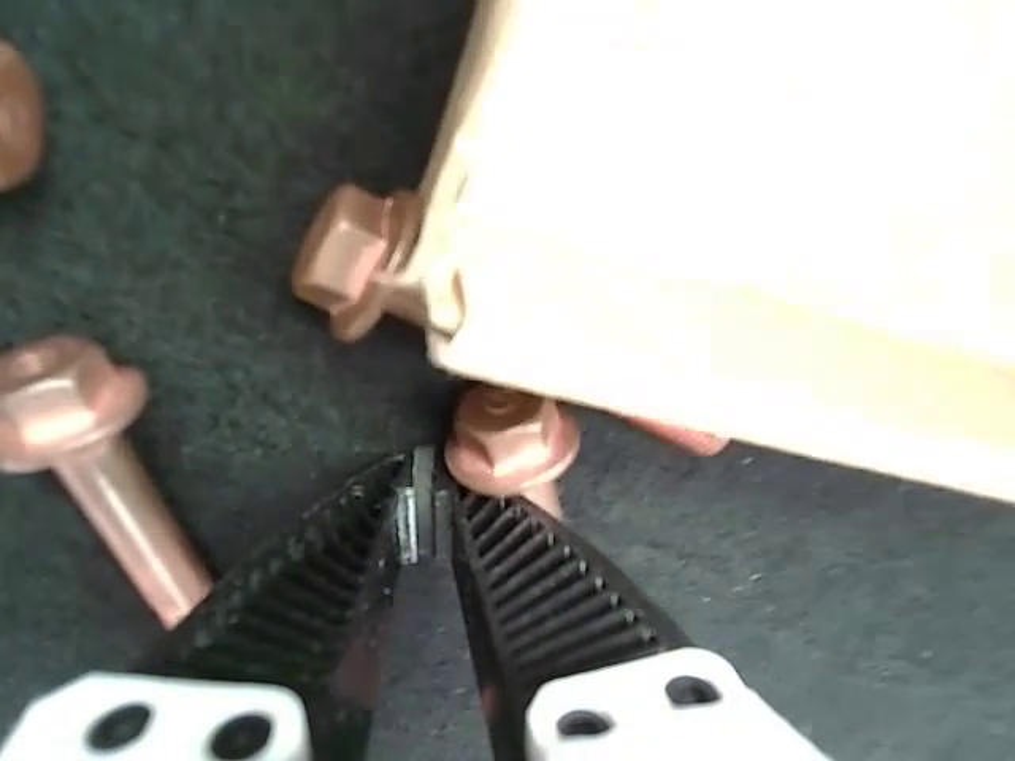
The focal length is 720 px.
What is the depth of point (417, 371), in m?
0.123
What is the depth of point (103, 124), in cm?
10.2
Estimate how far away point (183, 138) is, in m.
0.103
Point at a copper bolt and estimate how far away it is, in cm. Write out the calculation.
Location: (513, 444)
Endpoints: (453, 431), (569, 463)
Size in pixels = √((569 - 453)² + (463 - 431)²) = 120 px
Real size ≈ 1.9 cm
Distance = focal length · real size / size in pixels = 720 · 1.9 / 120 = 11.4 cm
